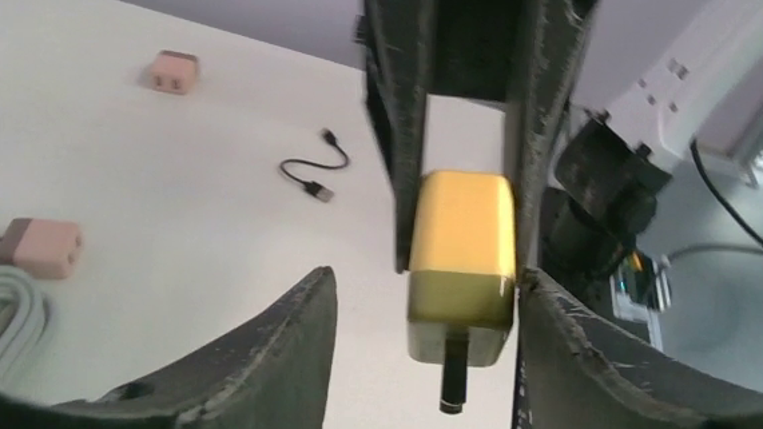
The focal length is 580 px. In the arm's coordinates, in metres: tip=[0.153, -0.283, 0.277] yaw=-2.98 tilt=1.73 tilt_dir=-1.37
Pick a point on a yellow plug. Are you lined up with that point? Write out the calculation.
Yellow plug: pixel (464, 267)
Spot straight below the gripper: (427, 278)
Error right in the picture: about 0.007 m
Error up in the picture: about -0.004 m
Picture right, in the arm's axes = (cos(yaw), sin(yaw)) = (cos(-2.98), sin(-2.98)) = (-0.987, -0.161)
Picture up, in the arm's axes = (-sin(yaw), cos(yaw)) = (0.161, -0.987)
Move = error right * picture right + error up * picture up = 0.007 * (-0.987, -0.161) + (-0.004) * (0.161, -0.987) = (-0.008, 0.003) m
New position = tip + move = (0.153, -0.283) + (-0.008, 0.003) = (0.145, -0.280) m
Length of the move = sqrt((-0.008)^2 + 0.003^2) = 0.009 m
Lined up (within 0.02 m)? 0.009 < 0.02, so yes
